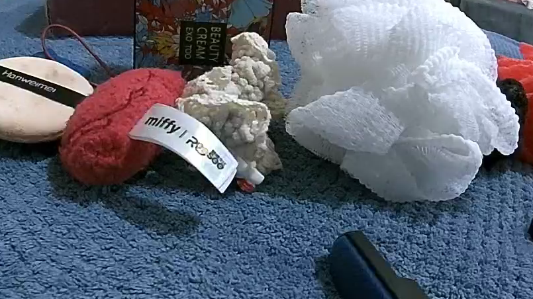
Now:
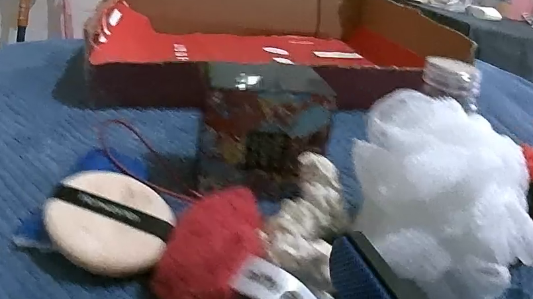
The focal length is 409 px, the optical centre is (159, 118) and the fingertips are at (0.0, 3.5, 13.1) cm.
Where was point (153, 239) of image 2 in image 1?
[68, 109]
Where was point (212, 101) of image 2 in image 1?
out of view
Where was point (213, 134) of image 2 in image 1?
[146, 23]
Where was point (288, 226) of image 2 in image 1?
[207, 89]
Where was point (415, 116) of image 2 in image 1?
out of view
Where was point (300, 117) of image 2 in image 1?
[236, 5]
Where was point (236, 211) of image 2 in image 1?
[152, 75]
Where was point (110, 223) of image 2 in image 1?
[27, 94]
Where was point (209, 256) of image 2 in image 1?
[111, 107]
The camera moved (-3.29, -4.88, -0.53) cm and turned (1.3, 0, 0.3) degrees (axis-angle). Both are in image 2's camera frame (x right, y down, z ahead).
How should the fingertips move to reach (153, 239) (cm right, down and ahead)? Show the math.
Same point in image 1: (68, 109)
Lens distortion: small
Without the rotation = (68, 109) rotated by (-1.3, 0, -0.3) degrees = (68, 119)
Disparity in y = 119 - 239 = -120 px
Pixels from centre = 119 - 118 = 1 px
Depth = (focal length · move down - pixels from centre · move ahead) / disparity = (409 · (-4.88) - 1 · (-0.53)) / (-120) = (-1995.92 - (-0.53)) / (-120) = -1995.39 / (-120) = 16.6 cm
Right of the camera ≈ -0.3 cm
Down from the camera ≈ 5.1 cm
Offset = (right, down, depth) - fingertips = (-0.3, 5.1, 16.6) - (0.0, 3.5, 13.1) = (-0.3, 1.6, 3.5) cm
Would the fingertips close on that exact spot? no
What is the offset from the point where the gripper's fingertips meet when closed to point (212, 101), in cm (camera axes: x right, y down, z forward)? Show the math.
Same point in image 1: out of view, so can't triangulate
Depth by eye ≈ 19.3 cm
Right of the camera = (x - centre x) · depth / focal length = (212 - 159) · 19.3 / 409 = 2.5 cm
Down from the camera = (y - centre y) · depth / focal length = (101 - 118) · 19.3 / 409 = -0.8 cm
Offset = (right, down, depth) - fingertips = (2.5, -0.8, 19.3) - (0.0, 3.5, 13.1) = (2.5, -4.3, 6.2) cm
Would the fingertips close on that exact spot? no
